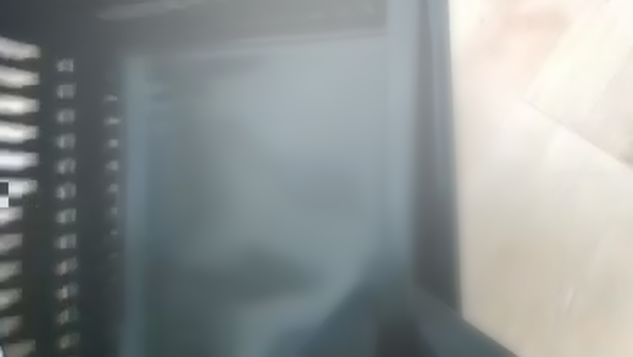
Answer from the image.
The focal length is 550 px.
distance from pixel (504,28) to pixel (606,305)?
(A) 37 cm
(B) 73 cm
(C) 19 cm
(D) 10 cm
(D) 10 cm
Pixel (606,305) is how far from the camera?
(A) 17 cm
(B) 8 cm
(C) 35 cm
(A) 17 cm
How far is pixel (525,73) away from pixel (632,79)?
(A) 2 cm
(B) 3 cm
(B) 3 cm
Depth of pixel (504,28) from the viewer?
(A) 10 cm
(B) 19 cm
(B) 19 cm
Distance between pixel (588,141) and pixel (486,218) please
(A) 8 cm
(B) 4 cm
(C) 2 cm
(B) 4 cm
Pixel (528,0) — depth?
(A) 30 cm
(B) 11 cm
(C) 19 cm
(C) 19 cm
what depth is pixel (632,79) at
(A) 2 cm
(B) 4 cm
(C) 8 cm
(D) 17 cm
(D) 17 cm
